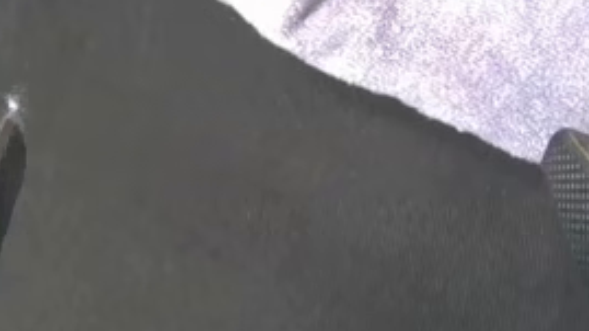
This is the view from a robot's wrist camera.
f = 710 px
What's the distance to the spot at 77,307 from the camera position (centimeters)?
Depth: 35.0 cm.
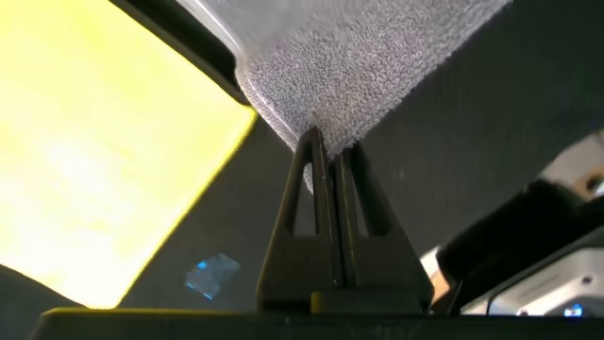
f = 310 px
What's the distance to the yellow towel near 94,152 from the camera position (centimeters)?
Depth: 22.4 cm.
